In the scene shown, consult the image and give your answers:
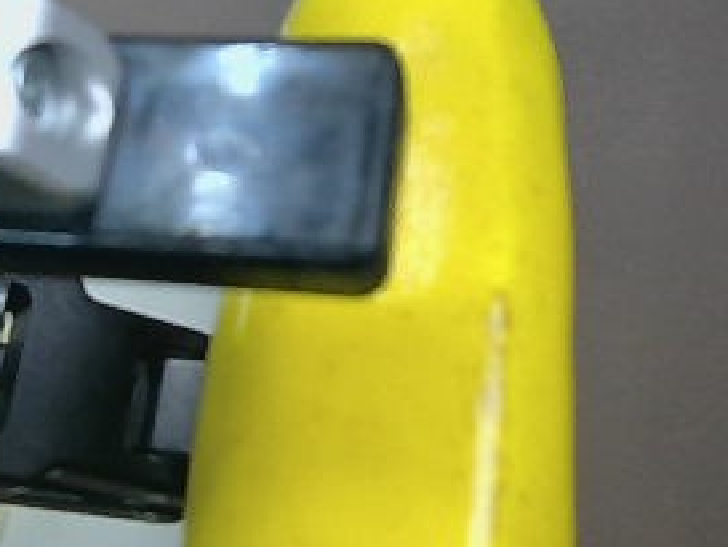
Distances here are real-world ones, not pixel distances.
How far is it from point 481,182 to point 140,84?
4.2 cm

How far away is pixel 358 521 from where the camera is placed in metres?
0.126

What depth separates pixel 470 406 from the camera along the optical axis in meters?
0.127

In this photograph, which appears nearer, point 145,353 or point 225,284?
point 225,284

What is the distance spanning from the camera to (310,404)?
0.433 feet

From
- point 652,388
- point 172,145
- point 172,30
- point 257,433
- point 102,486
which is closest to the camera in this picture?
point 172,145

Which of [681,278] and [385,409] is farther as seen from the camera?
[681,278]

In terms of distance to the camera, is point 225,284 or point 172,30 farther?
point 172,30

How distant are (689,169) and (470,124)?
26.5 centimetres

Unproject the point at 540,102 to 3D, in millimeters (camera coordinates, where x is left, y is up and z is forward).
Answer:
(-20, 20, 145)

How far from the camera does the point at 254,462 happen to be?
0.438ft

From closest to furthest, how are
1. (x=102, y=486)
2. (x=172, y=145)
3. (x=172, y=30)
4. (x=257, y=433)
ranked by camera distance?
1. (x=172, y=145)
2. (x=257, y=433)
3. (x=102, y=486)
4. (x=172, y=30)

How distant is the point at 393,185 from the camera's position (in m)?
0.108

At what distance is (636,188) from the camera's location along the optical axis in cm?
40.5

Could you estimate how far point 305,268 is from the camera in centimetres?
10.6

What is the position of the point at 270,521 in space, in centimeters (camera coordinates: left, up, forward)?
(1.0, -2.6, 13.0)

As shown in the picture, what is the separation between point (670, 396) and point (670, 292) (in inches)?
1.26

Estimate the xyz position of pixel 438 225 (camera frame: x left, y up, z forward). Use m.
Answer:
(-0.008, 0.005, 0.134)

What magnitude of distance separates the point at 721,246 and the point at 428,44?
9.87 inches

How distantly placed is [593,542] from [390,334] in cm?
27.8

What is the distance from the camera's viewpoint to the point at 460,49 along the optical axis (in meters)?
0.145

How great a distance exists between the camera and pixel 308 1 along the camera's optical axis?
0.520 ft
